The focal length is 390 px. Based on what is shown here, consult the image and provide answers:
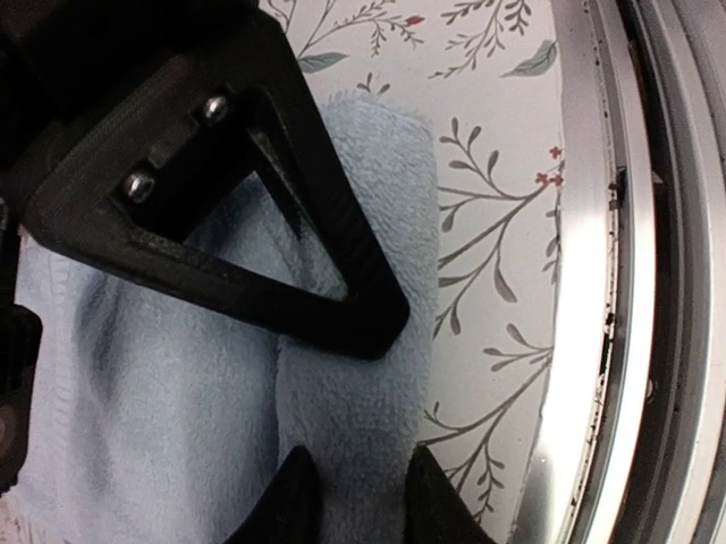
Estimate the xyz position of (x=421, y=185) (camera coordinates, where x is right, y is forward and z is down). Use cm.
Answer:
(1.8, 11.3, -2.4)

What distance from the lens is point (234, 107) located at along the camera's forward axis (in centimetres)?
7.0

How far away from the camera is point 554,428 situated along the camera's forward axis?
9.0 centimetres

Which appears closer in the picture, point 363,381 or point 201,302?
point 201,302

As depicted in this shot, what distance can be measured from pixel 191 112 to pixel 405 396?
0.260 feet

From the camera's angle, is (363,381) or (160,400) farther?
(160,400)

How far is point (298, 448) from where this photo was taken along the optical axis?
0.086 m

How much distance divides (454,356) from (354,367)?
32mm

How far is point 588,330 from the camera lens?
96mm

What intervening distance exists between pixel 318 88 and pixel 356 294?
0.103m

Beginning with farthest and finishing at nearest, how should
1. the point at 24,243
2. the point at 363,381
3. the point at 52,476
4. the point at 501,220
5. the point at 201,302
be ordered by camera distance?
1. the point at 24,243
2. the point at 52,476
3. the point at 501,220
4. the point at 363,381
5. the point at 201,302

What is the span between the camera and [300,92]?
0.073 metres

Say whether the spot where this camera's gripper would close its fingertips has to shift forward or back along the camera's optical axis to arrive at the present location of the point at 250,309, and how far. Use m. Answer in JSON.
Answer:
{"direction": "back", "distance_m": 0.021}

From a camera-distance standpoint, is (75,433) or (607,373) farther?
(75,433)

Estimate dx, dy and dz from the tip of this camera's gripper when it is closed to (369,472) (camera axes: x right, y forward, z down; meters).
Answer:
(0.002, -0.016, -0.006)

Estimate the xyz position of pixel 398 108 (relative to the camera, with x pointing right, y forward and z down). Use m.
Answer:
(0.014, 0.131, -0.057)

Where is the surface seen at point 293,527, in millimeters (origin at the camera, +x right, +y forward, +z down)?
(-12, 61, 49)

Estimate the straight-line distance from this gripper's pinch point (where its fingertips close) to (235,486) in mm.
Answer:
45

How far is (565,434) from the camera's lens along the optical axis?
89mm

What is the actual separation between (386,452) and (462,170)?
86mm

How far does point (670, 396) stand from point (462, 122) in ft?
0.367

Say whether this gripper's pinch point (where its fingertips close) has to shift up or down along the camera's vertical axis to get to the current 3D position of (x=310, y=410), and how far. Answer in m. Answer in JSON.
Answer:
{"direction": "up", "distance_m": 0.017}

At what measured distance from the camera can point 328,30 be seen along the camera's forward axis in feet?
0.510

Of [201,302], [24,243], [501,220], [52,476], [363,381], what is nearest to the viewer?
[201,302]

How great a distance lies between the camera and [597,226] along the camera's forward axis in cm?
10.1

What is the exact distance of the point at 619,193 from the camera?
0.104 metres

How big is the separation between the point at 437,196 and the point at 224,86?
73 mm
